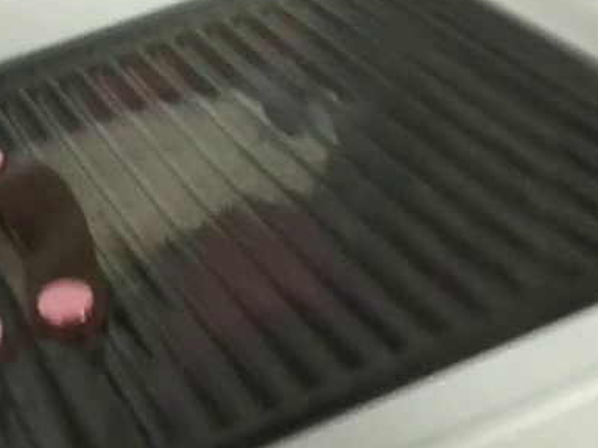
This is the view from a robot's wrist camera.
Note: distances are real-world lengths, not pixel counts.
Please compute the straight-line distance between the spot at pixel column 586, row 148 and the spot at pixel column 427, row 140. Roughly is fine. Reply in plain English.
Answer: The spot at pixel column 586, row 148 and the spot at pixel column 427, row 140 are 5 cm apart.
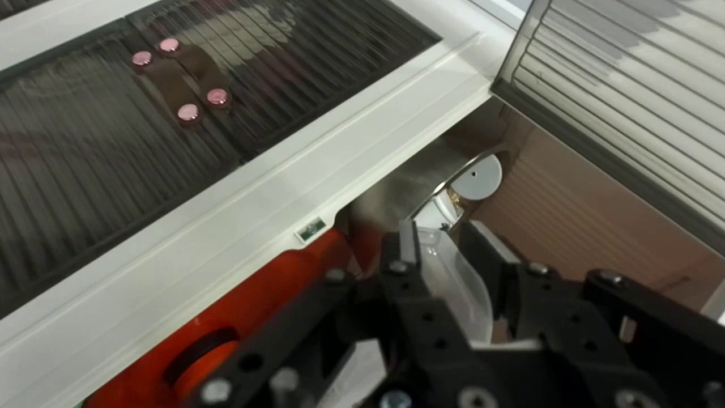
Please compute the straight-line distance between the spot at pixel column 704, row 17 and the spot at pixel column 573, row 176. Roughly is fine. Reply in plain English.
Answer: The spot at pixel column 704, row 17 and the spot at pixel column 573, row 176 are 19 cm apart.
